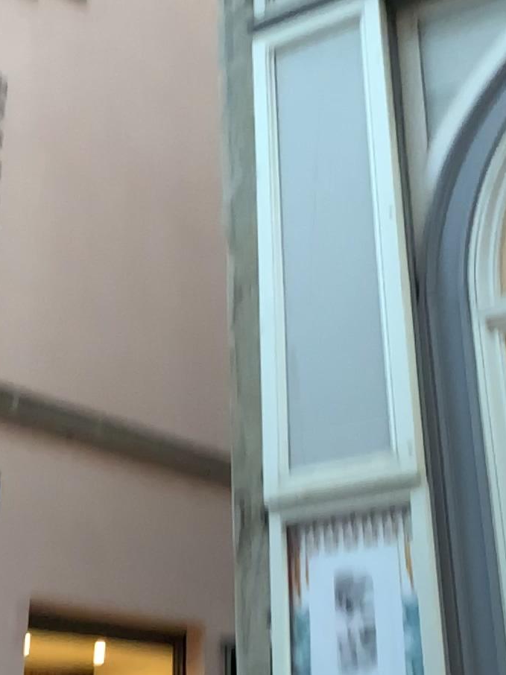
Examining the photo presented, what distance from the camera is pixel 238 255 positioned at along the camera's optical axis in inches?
162

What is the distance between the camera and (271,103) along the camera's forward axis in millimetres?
4083

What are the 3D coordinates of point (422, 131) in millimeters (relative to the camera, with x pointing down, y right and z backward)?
(-655, 541, -3782)

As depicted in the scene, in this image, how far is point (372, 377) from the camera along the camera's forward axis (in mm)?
3553

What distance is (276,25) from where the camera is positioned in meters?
4.19

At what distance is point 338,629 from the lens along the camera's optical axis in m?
3.41

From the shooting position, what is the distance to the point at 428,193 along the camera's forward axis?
12.1 ft

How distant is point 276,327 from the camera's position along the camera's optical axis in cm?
378

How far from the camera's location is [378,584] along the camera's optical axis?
337cm

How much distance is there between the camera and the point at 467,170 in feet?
12.1

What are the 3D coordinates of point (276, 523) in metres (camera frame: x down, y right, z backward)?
(0.54, 0.07, -3.60)
